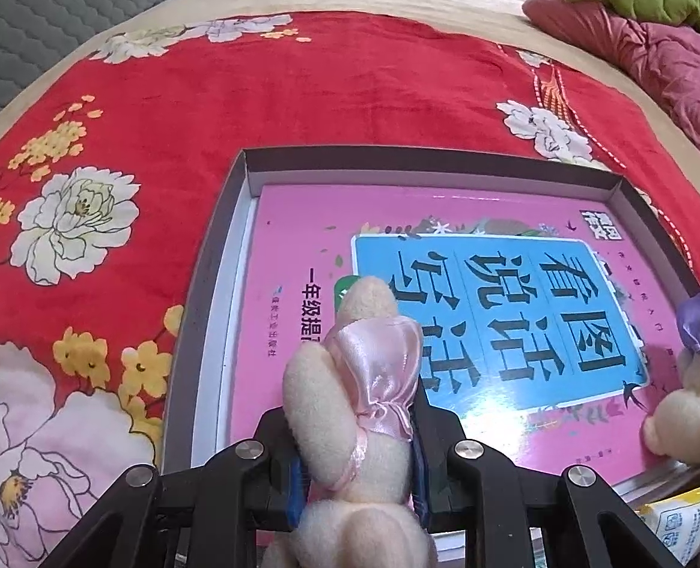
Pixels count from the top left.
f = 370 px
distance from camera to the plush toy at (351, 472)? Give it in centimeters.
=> 7.6 centimeters
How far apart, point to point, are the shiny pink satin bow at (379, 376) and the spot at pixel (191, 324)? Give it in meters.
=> 0.094 meters
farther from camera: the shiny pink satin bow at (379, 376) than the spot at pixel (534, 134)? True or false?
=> false
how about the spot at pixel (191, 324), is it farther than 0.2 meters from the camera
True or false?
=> false
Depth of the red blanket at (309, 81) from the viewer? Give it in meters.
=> 0.321 meters
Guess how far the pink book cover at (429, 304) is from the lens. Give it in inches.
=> 7.4 inches
